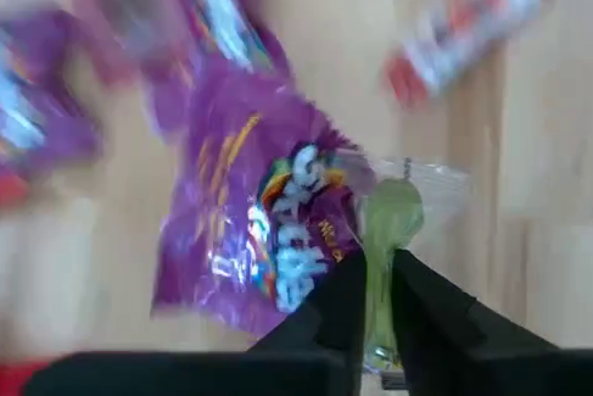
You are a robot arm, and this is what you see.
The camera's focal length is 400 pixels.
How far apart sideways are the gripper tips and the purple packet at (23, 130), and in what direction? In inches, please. Left: 5.9 in.
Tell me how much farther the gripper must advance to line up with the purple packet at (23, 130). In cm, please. Approx. 7.3 cm.
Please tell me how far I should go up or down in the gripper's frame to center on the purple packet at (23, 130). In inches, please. Up: 1.0 in.
